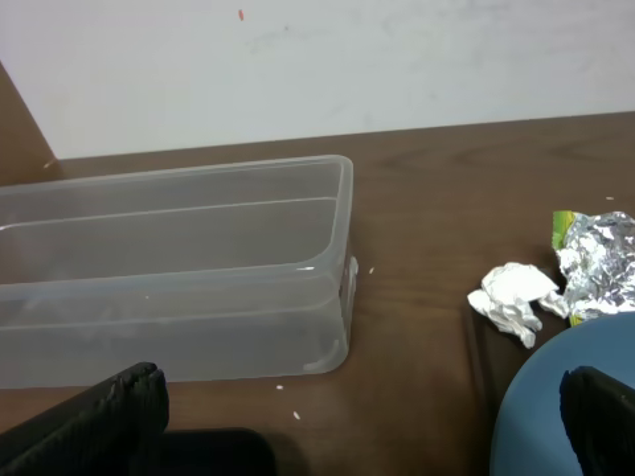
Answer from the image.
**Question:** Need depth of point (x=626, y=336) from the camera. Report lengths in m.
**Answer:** 0.212 meters or so.

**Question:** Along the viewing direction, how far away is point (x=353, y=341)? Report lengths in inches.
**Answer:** I'd estimate 11.8 inches.

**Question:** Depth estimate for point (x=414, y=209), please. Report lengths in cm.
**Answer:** I'd estimate 42.1 centimeters.

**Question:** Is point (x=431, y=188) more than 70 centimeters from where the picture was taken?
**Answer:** No

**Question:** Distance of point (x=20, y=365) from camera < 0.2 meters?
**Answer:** No

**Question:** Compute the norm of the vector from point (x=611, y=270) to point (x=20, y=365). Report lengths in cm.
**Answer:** Roughly 39.2 centimeters in a straight line.

